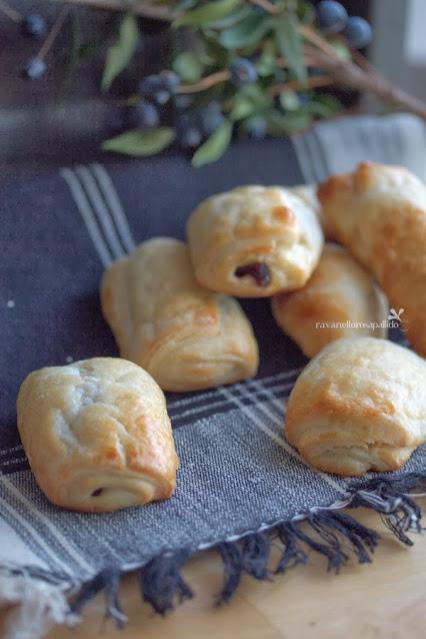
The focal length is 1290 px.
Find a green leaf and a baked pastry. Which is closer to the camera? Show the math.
Green leaf: at (121, 50), depth ≈ 66.3 cm
Baked pastry: at (97, 435), depth ≈ 50.9 cm
Compare the depths: 50.9 < 66.3
Answer: baked pastry
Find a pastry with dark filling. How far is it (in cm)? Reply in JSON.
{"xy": [255, 241], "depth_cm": 59.4}
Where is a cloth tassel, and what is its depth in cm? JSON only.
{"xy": [164, 581], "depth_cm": 47.5}
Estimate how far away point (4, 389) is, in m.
0.58
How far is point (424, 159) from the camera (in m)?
0.77
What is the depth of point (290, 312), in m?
0.63
